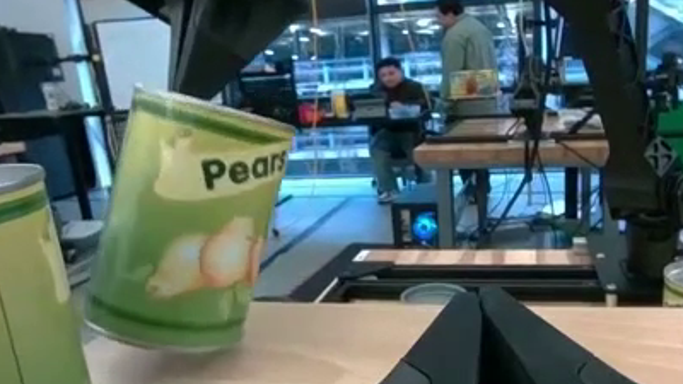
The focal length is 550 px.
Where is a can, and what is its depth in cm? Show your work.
Position in the image: (186, 221)
Opposite edges: (155, 348), (216, 104)
Size in pixels = sqrt((216 - 155)**2 + (348 - 104)**2) = 252 px
Actual size ~ 9.4 cm
Depth = focal length * actual size / size in pixels = 550 * 9.4 / 252 = 20.5 cm
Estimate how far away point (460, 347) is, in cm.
7.8
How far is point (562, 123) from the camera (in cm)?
209.2
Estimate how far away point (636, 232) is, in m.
0.600
